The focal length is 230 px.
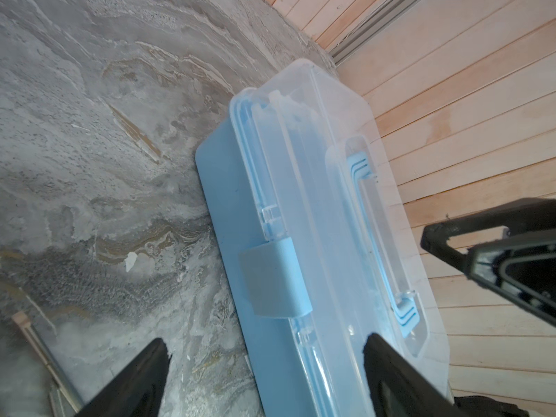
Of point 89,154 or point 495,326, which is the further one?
point 495,326

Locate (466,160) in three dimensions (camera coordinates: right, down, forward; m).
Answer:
(0.454, -0.108, 0.596)

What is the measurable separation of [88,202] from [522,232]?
28.7 centimetres

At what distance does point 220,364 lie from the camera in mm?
185

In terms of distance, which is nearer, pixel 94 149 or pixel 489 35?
pixel 94 149

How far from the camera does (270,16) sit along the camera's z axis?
0.440 metres

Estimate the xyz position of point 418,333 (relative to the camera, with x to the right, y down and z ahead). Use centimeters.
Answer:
(10.5, 8.7, 17.8)

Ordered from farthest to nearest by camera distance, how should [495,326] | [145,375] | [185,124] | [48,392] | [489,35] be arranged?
[495,326], [489,35], [185,124], [48,392], [145,375]

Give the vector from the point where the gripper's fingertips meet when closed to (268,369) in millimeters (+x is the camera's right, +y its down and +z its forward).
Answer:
(-2, 69, 94)

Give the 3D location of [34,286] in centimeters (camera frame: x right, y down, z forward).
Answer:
(-13.3, 4.0, 11.8)

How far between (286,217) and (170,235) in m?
0.096

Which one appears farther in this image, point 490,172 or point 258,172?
point 490,172

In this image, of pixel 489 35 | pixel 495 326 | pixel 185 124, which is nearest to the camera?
pixel 185 124

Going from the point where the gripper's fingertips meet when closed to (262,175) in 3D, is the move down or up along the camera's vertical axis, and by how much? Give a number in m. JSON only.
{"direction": "up", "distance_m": 0.075}

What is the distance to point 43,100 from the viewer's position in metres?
0.145

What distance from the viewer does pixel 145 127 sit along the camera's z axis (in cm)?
19.2

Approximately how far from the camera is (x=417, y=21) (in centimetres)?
61.4

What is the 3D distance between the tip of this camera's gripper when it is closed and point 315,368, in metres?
0.083

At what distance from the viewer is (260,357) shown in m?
0.191

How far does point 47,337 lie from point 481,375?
89.3cm

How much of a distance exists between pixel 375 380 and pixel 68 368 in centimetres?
15.6

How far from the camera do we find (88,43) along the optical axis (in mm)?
176

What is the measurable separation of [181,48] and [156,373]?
0.279 meters

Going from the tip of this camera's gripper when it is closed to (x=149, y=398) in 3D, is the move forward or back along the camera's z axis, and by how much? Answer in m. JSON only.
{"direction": "back", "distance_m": 0.017}

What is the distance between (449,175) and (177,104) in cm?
65.9

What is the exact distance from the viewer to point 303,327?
0.503ft

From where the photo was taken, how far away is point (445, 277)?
643mm
